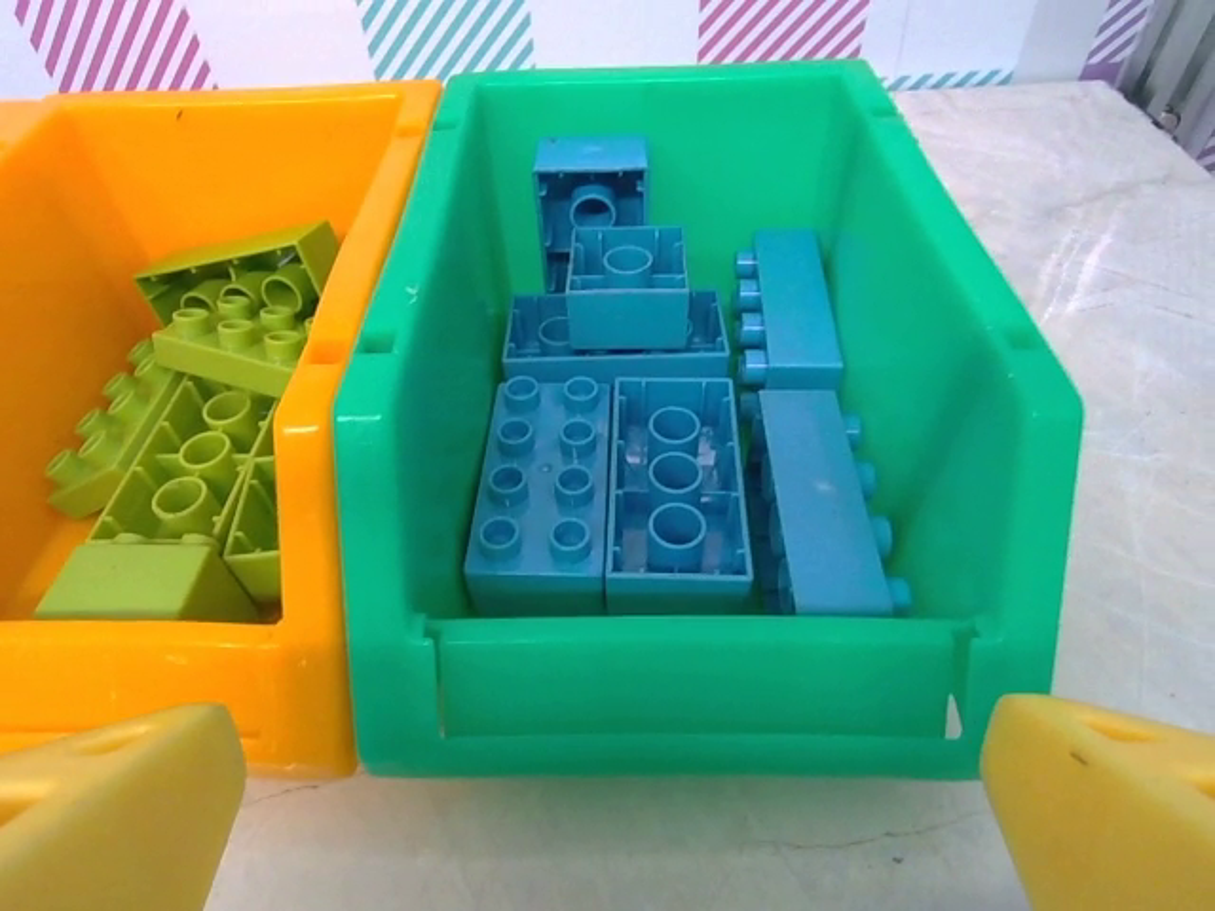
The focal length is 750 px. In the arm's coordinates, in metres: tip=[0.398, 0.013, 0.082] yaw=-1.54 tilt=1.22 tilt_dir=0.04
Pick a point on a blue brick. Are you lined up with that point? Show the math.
Blue brick: pixel (534, 564)
Where the gripper would land if lowered vertically: (621, 889)
Gap right in the image: about -0.018 m
Gap up in the image: about 0.059 m
Image right, in the arm's axes = (cos(yaw), sin(yaw)) = (cos(-1.54), sin(-1.54)) = (0.031, -1.000)
Image up, in the arm's axes = (-sin(yaw), cos(yaw)) = (1.000, 0.031)
Move = gap right * image right + gap up * image up = -0.018 * (0.031, -1.000) + 0.059 * (1.000, 0.031) = (0.058, 0.020) m
Target = tip + move = (0.398, 0.013) + (0.058, 0.020) = (0.456, 0.033) m
Distance to move = sqrt(0.058^2 + 0.020^2) = 0.061 m
Lined up (within 0.02 m)? 0.061 >= 0.02, so no
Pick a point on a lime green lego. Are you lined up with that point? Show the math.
Lime green lego: pixel (86, 475)
Where the gripper would land if lowered vertically: (621, 889)
Gap right in the image: about -0.141 m
Gap up in the image: about 0.095 m
Image right, in the arm's axes = (cos(yaw), sin(yaw)) = (cos(-1.54), sin(-1.54)) = (0.031, -1.000)
Image up, in the arm's axes = (-sin(yaw), cos(yaw)) = (1.000, 0.031)
Move = gap right * image right + gap up * image up = -0.141 * (0.031, -1.000) + 0.095 * (1.000, 0.031) = (0.091, 0.144) m
Target = tip + move = (0.398, 0.013) + (0.091, 0.144) = (0.489, 0.157) m
Distance to move = sqrt(0.091^2 + 0.144^2) = 0.170 m
Lined up (within 0.02 m)? 0.170 >= 0.02, so no
